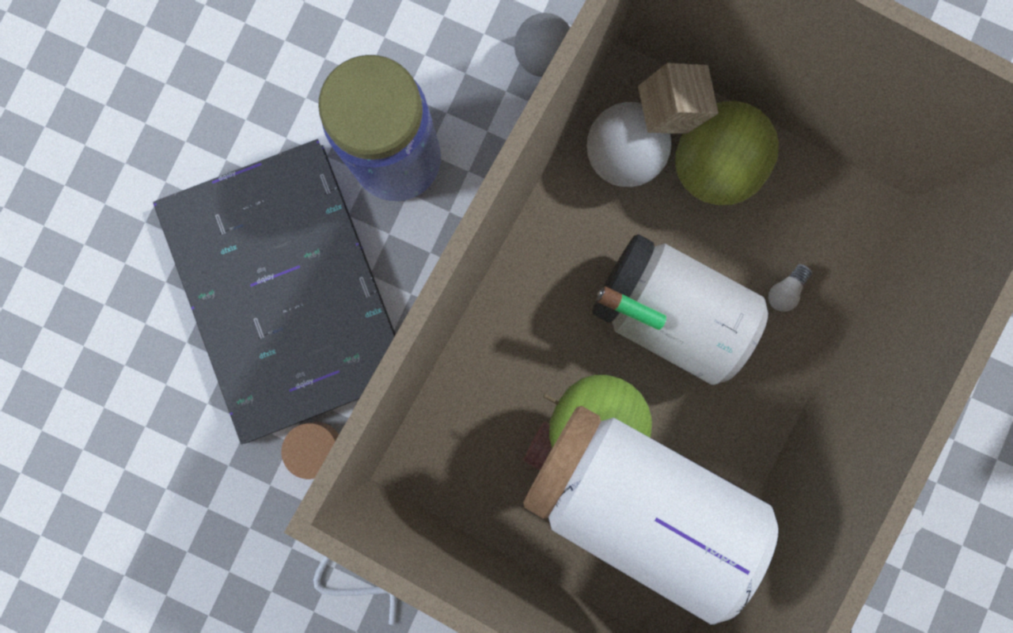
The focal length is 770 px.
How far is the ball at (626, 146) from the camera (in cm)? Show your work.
Physical span ≈ 5.5 cm
Endpoints: (598, 117), (655, 176)
Span in pixels = √((655 - 598)² + (176 - 117)²) = 82 px
Depth = focal length · physical span / span in pixels = 770 · 5.5 / 82 = 51.6 cm
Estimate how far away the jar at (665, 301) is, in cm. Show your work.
Physical span ≈ 10.0 cm
Endpoints: (611, 271), (752, 349)
Span in pixels = √((752 - 611)² + (349 - 271)²) = 161 px
Depth = focal length · physical span / span in pixels = 770 · 10.0 / 161 = 47.8 cm
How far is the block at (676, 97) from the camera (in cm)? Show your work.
Physical span ≈ 4.4 cm
Endpoints: (641, 105), (712, 90)
Span in pixels = √((712 - 641)² + (105 - 90)²) = 73 px
Depth = focal length · physical span / span in pixels = 770 · 4.4 / 73 = 46.4 cm
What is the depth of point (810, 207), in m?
0.56
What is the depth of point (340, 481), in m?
0.40
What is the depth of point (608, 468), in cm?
38.1
